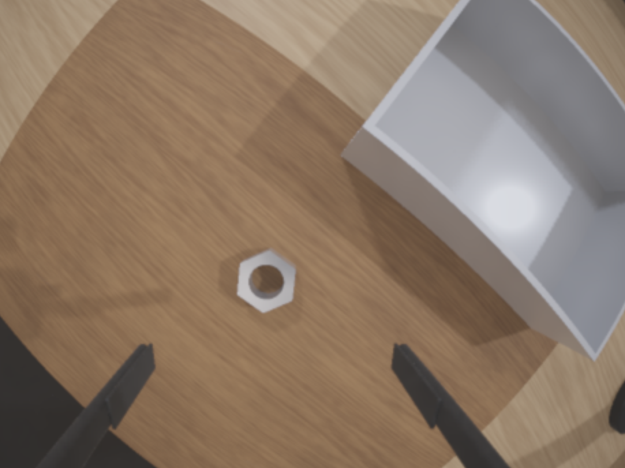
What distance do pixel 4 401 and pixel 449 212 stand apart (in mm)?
669

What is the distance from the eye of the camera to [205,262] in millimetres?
256

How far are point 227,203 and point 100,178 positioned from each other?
112 millimetres

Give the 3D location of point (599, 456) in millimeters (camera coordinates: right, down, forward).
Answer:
(407, 292, 298)

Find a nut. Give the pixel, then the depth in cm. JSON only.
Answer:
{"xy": [257, 294], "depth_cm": 24.6}

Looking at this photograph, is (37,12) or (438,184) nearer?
(438,184)

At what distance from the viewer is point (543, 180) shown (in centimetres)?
26.5

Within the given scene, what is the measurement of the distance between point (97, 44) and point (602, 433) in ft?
2.340

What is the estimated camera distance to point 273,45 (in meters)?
0.249

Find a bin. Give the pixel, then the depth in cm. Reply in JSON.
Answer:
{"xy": [521, 163], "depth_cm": 26.2}

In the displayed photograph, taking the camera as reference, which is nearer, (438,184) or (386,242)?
(438,184)

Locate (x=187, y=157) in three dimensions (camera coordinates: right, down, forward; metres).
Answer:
(-0.094, -0.059, 0.251)

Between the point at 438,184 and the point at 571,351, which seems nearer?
the point at 438,184

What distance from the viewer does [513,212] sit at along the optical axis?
264mm

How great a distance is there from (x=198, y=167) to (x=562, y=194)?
1.042 feet

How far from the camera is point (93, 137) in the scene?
24.4cm

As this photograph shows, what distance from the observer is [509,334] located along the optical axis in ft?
0.899

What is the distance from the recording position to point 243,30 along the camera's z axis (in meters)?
0.247

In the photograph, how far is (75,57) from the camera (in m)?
0.238
